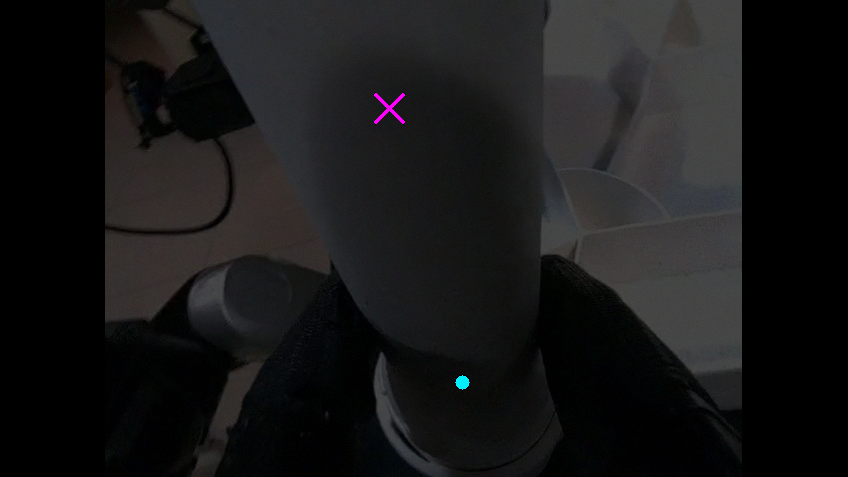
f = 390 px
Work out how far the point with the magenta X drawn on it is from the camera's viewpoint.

The distance between the lens and the point with the magenta X drawn on it is 5.3 cm.

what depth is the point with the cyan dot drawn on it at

The estimated depth of the point with the cyan dot drawn on it from the camera is 9.2 cm.

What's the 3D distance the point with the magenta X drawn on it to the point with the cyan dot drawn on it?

Measured in 3D, the distance from the point with the magenta X drawn on it to the point with the cyan dot drawn on it is 6.6 cm.

